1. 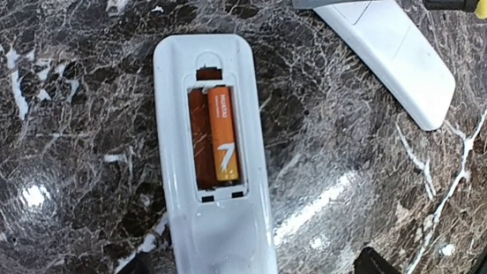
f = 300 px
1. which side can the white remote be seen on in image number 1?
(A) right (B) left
(A) right
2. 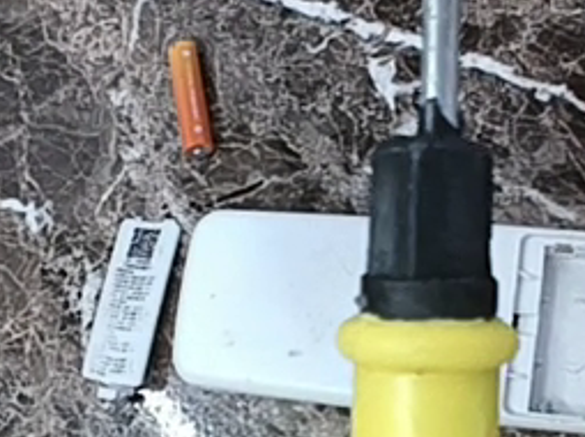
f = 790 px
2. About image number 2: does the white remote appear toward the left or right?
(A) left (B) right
(A) left
